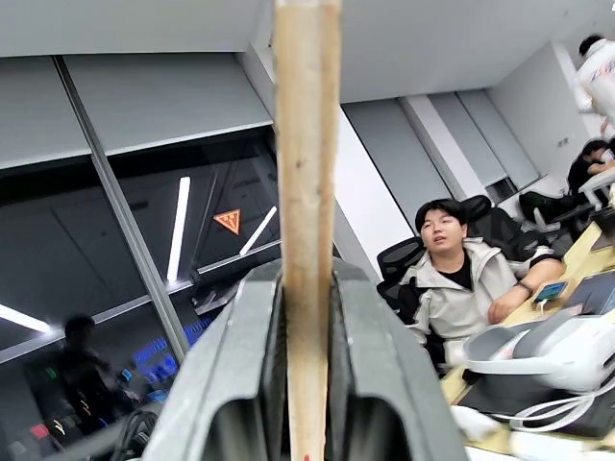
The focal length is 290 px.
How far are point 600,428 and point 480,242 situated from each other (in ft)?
2.87

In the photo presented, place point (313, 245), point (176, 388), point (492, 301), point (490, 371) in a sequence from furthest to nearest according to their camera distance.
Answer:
point (492, 301) > point (490, 371) > point (313, 245) > point (176, 388)

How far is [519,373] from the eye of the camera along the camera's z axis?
538 millimetres

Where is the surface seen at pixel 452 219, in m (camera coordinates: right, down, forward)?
(0.547, -0.105, 1.102)

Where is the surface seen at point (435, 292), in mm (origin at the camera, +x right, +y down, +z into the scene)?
(510, 180, 1160)

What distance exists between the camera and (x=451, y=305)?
44.27 inches

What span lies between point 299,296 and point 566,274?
1429 mm

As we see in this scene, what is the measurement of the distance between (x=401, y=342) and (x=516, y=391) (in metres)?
0.70

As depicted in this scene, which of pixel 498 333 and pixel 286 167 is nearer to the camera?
pixel 286 167

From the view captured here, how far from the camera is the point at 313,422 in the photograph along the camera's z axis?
4.07 inches

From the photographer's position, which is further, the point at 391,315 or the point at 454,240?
the point at 454,240

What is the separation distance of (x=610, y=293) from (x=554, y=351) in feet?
1.67

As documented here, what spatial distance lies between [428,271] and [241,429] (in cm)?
122.5

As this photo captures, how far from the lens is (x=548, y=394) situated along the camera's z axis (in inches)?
20.51

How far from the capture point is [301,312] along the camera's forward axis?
0.08 metres

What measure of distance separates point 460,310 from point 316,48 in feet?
4.05

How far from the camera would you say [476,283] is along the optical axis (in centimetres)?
111.4

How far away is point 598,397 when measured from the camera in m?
0.46

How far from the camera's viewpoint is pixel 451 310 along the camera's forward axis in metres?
1.13

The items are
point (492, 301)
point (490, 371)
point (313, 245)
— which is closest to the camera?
point (313, 245)

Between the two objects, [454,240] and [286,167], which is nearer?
[286,167]

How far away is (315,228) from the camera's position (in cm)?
7.6

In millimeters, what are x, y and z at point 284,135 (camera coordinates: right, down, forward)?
(-5, -27, 69)
